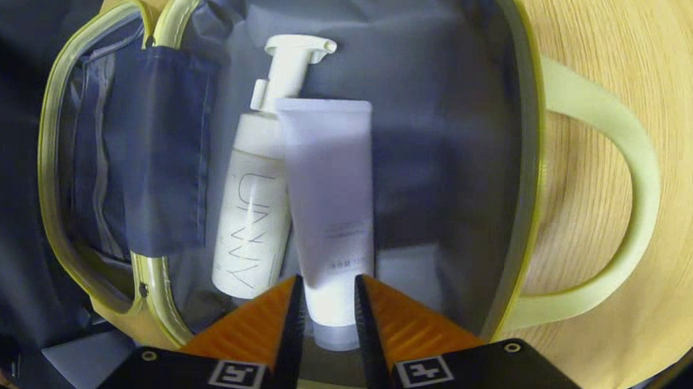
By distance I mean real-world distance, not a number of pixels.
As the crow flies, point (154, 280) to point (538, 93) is 25.3 cm.
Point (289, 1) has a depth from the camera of 17.9 cm.
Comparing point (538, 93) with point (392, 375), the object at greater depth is point (538, 93).
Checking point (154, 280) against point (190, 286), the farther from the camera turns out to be point (190, 286).
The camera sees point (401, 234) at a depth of 20.1 cm.
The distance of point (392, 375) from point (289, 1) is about 24.3 cm.
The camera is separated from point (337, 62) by 19.7 cm.
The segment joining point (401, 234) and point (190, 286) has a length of 16.2 cm.
